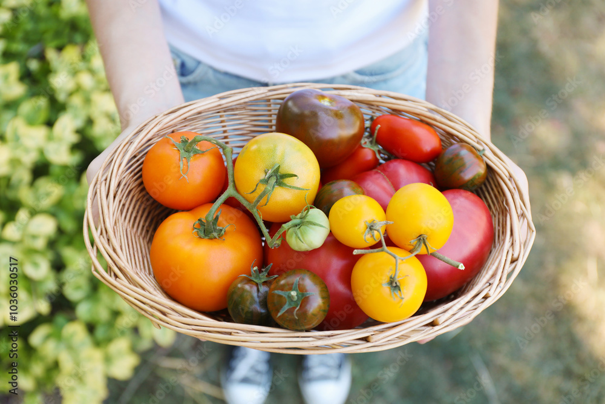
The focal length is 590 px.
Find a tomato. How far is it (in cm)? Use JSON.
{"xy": [204, 257], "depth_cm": 44.9}
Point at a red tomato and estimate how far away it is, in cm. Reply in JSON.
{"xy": [461, 245], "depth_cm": 46.2}
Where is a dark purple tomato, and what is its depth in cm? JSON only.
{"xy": [322, 124], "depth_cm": 48.3}
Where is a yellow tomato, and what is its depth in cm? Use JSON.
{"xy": [287, 163], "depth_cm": 45.1}
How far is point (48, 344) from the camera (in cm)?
64.7
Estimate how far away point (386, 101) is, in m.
0.543
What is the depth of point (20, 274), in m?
0.632
